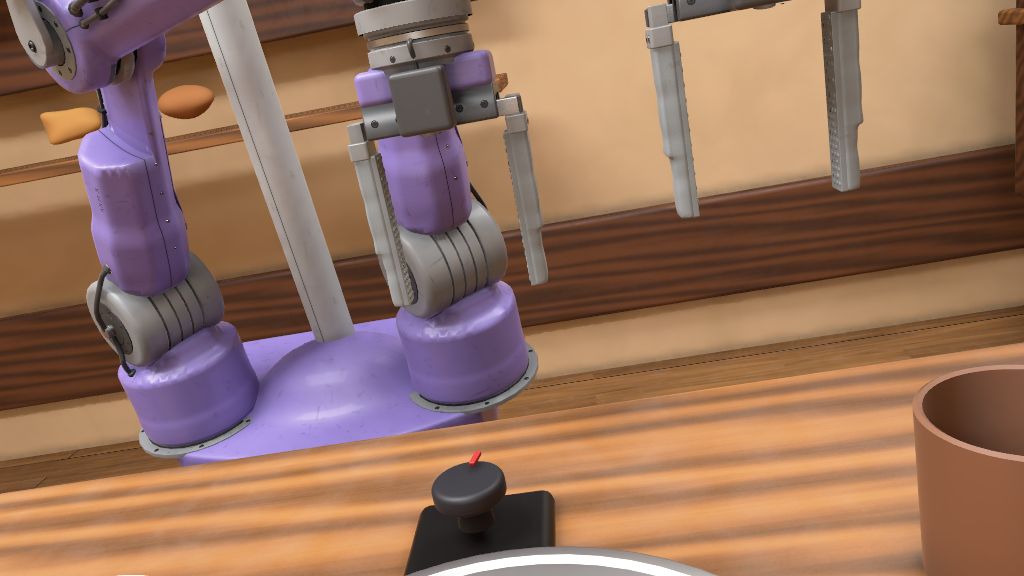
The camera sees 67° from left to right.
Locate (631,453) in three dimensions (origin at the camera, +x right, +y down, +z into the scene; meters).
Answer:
(0.083, 0.115, 0.544)

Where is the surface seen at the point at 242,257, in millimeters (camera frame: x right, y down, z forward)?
(-948, -107, 2745)

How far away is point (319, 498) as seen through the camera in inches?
22.23

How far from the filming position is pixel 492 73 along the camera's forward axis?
46.4cm

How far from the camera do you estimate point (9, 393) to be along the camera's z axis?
9.481ft

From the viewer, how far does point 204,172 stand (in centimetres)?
265.8

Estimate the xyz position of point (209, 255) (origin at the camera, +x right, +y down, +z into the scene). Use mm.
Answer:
(-1066, -115, 2748)

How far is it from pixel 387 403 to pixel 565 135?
5.814ft

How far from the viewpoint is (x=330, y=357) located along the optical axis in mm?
974

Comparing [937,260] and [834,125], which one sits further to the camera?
[937,260]

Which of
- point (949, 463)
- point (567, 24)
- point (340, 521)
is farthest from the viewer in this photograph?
point (567, 24)

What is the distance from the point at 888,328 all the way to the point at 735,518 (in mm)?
2530

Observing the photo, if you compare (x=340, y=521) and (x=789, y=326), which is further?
(x=789, y=326)

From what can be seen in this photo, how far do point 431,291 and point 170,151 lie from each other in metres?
1.529

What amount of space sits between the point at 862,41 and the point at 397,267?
238.0 centimetres

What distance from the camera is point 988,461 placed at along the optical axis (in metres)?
0.318

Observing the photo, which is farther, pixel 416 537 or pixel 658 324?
pixel 658 324

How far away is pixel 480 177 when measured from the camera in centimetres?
262.0

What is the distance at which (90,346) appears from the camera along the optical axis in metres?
2.816

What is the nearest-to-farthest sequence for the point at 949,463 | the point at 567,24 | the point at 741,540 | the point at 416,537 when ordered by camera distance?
the point at 949,463, the point at 741,540, the point at 416,537, the point at 567,24

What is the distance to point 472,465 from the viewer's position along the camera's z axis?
46.8cm

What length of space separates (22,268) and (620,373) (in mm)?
2170

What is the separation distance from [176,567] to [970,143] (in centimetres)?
270.5
